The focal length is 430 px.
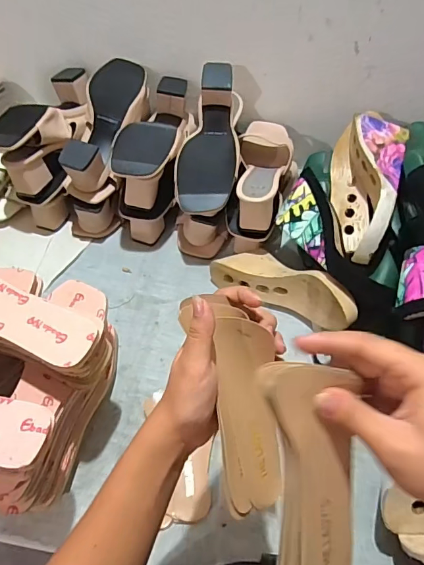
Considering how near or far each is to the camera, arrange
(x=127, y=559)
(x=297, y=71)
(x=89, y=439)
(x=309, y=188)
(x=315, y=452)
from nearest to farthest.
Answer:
(x=315, y=452), (x=127, y=559), (x=89, y=439), (x=309, y=188), (x=297, y=71)

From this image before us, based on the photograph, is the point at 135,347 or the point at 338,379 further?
the point at 135,347

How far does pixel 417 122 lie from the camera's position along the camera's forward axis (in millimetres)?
709

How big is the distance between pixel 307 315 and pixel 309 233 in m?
0.120

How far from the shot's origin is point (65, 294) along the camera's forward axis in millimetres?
543

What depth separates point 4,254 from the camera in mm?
739

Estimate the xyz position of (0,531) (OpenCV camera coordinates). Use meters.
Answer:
(-0.246, 0.290, 0.505)

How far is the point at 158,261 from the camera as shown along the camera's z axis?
73.0 centimetres

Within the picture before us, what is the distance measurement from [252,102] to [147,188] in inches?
10.65

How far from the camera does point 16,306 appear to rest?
1.507ft

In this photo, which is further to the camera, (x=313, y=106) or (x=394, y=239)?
(x=313, y=106)

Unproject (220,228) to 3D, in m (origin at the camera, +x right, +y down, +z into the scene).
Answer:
(0.015, -0.092, 0.736)

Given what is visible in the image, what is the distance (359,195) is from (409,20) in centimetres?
24.8

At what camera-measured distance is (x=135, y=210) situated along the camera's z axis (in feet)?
2.235

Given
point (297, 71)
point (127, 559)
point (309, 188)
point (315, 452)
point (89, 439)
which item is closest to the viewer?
point (315, 452)

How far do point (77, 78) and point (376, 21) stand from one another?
48.7 centimetres

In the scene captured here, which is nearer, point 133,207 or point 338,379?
point 338,379

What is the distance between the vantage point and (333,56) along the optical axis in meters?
0.667

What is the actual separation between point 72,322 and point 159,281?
0.266 meters

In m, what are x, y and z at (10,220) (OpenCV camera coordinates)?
(-0.356, -0.110, 0.767)

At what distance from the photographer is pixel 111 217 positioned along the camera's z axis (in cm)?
74.9

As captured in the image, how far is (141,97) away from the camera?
0.695m

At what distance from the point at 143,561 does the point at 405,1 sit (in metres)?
0.727
